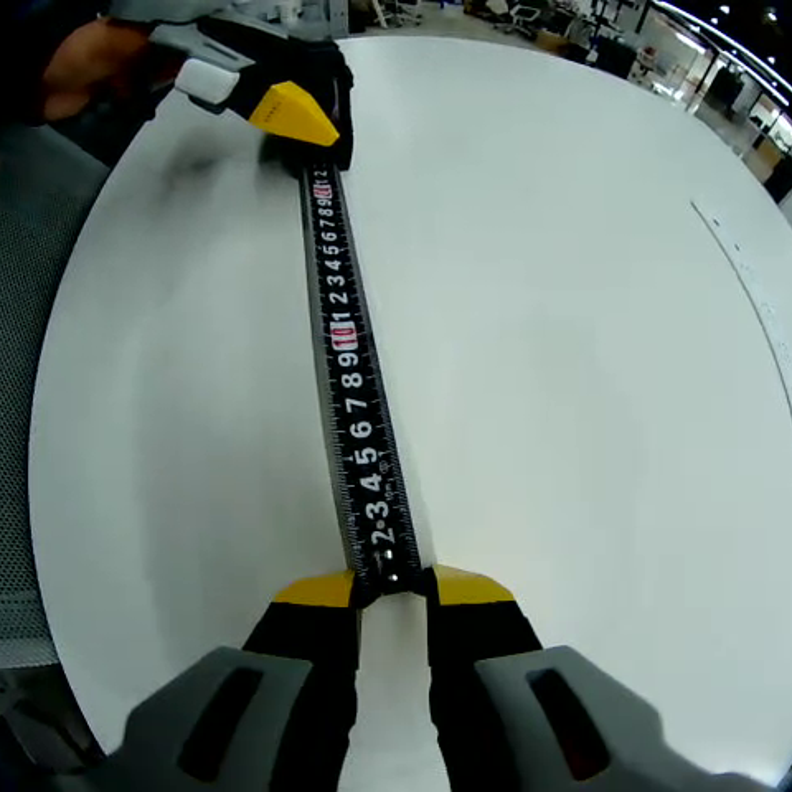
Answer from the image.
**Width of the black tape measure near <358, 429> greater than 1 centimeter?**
yes

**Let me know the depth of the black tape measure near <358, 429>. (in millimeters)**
125 millimeters

